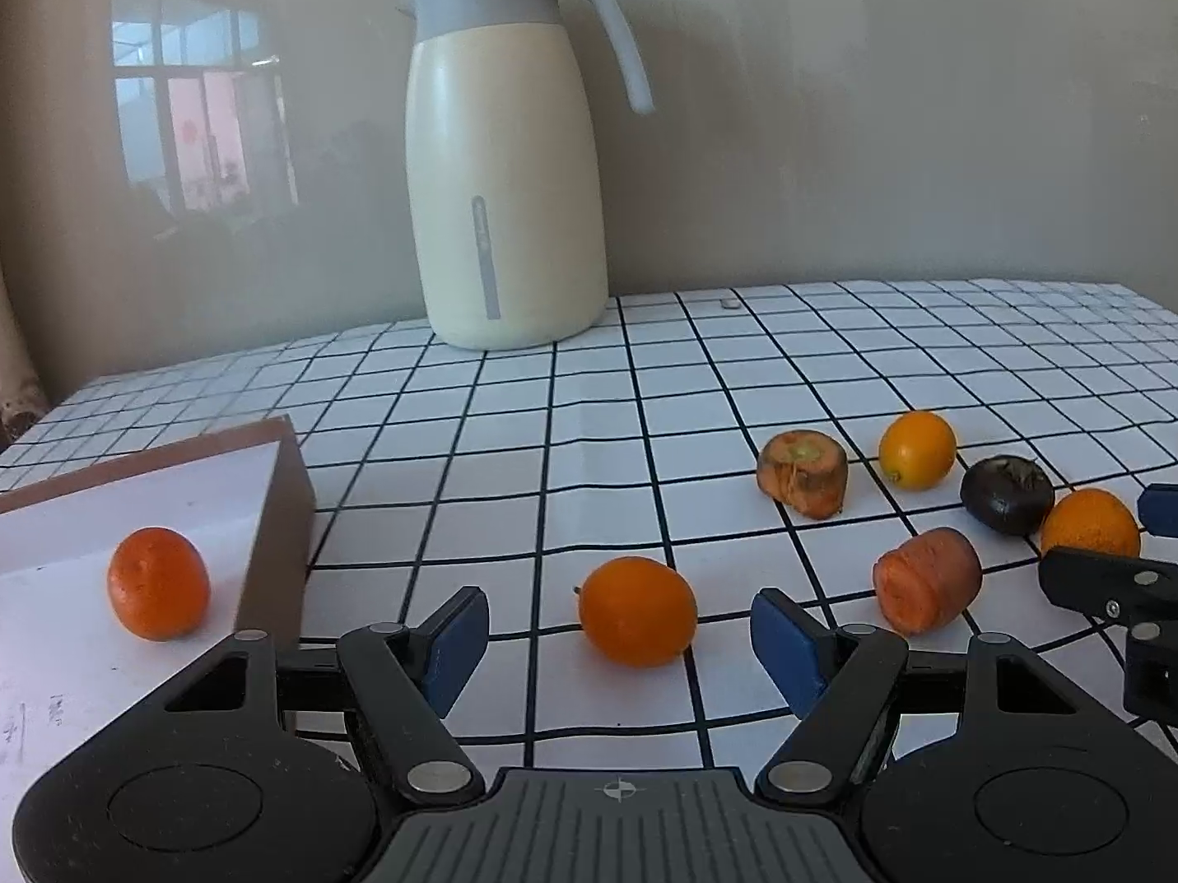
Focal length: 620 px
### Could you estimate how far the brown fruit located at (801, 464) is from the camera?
approximately 22.7 centimetres

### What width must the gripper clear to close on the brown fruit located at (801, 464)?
approximately 3.6 centimetres

